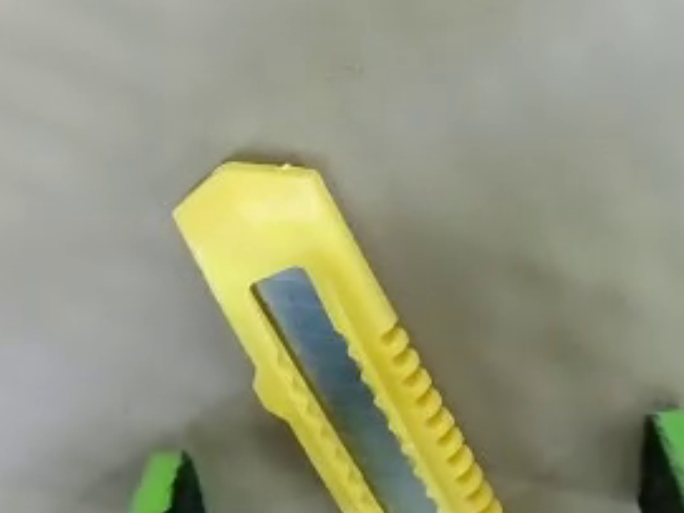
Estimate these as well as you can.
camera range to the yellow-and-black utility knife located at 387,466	5.7 in.
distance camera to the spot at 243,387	5.8 in.
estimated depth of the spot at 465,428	5.8 in.
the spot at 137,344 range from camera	5.7 in.
